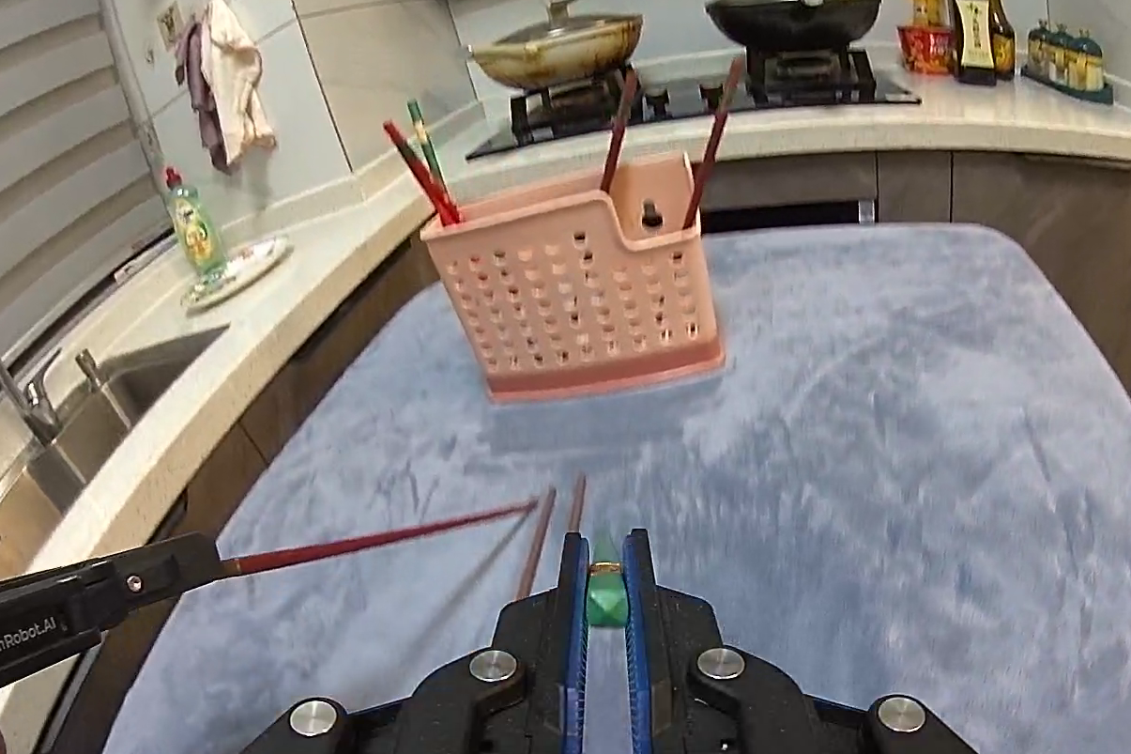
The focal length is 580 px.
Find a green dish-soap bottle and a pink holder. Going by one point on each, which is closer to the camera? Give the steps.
Green dish-soap bottle: pixel (200, 241), depth ≈ 86.0 cm
Pink holder: pixel (570, 300), depth ≈ 39.2 cm
Depths: 39.2 < 86.0
Answer: pink holder
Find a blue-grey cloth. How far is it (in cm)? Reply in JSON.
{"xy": [920, 491], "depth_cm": 28.5}
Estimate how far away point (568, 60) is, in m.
0.85
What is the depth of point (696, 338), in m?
0.40
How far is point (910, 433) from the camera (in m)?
0.32
